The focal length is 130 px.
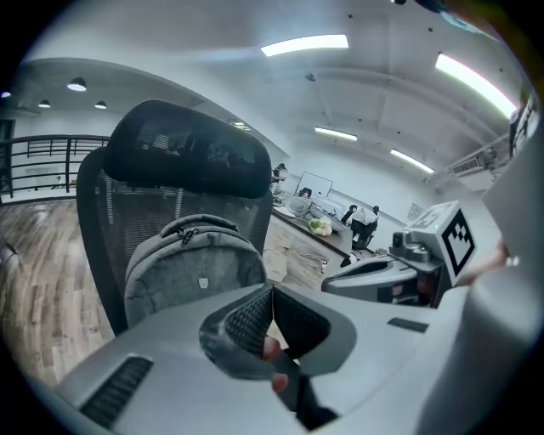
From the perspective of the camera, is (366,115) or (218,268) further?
(366,115)

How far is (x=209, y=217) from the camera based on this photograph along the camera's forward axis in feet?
0.776

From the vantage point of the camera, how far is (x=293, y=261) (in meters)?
2.061

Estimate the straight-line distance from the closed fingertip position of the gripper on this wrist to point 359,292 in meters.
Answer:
0.088

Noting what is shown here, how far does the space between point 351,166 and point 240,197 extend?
5.261 meters

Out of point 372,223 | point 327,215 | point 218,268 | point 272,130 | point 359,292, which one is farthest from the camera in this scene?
point 272,130

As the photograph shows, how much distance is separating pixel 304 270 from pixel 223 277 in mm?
1904

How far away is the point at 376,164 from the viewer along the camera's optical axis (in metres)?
3.732

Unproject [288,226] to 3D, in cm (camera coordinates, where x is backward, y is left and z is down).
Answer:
(-93.2, -11.6, 5.7)

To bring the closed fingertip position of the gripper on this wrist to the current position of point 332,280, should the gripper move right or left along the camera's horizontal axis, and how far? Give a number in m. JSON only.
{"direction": "right", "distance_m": 0.064}

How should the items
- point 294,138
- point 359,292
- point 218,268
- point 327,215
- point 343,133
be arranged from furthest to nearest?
point 294,138 > point 343,133 > point 327,215 > point 218,268 > point 359,292

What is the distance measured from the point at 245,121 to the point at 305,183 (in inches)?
123.00

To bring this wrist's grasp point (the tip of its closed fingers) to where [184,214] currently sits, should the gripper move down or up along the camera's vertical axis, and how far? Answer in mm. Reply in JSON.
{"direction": "up", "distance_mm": 64}

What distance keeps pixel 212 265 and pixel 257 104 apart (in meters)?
4.383

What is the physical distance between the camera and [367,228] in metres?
2.317

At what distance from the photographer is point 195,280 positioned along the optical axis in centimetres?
22.1

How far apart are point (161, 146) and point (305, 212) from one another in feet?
3.415

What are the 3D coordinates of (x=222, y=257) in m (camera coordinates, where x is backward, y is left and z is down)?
(-0.249, 0.104, 0.081)

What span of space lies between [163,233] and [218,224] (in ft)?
0.338

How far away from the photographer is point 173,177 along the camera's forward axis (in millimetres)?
224

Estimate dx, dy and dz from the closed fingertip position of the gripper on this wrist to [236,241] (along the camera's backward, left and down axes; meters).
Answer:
(-0.139, 0.080, -0.007)

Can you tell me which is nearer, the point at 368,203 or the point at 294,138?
the point at 368,203

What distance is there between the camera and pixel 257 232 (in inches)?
17.24

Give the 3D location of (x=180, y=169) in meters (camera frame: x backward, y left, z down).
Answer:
(-0.224, 0.192, -0.103)

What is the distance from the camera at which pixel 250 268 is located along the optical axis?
0.281 meters

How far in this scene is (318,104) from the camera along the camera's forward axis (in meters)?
2.909

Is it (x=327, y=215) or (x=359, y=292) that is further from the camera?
(x=327, y=215)
